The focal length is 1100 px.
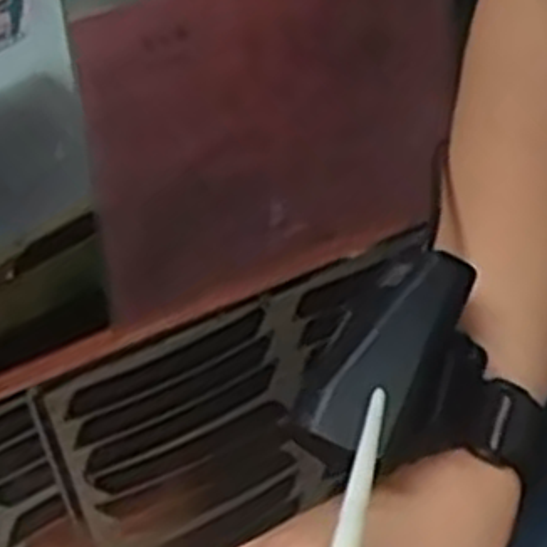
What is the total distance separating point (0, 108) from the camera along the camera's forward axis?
2.014 feet

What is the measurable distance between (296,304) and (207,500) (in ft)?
0.456

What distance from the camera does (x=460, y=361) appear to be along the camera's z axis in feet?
1.099

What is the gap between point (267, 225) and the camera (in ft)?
1.961

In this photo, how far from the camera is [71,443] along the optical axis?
0.610 m

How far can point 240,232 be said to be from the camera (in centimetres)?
59.2

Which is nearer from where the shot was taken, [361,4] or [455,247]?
[455,247]

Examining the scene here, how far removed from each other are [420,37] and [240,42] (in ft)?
0.363

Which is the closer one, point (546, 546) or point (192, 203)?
point (546, 546)

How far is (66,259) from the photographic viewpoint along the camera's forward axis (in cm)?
54.1

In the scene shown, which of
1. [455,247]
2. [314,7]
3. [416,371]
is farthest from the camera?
[314,7]

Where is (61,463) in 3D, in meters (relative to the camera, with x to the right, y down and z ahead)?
(-0.115, 0.103, 0.614)

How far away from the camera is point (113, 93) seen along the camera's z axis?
19.89 inches

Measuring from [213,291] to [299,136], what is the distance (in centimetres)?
9.7

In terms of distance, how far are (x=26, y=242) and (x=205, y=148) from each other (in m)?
0.099

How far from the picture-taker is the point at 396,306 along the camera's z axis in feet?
1.085

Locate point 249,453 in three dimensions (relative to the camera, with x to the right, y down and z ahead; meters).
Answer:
(-0.014, 0.108, 0.675)

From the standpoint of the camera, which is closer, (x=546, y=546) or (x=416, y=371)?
(x=416, y=371)

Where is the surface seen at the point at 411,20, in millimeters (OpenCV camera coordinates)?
(74, -134, 574)

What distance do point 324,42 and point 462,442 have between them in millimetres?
280

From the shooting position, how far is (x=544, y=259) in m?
0.366

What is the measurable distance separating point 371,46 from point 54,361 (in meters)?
0.233

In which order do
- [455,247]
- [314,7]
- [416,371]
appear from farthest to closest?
[314,7], [455,247], [416,371]
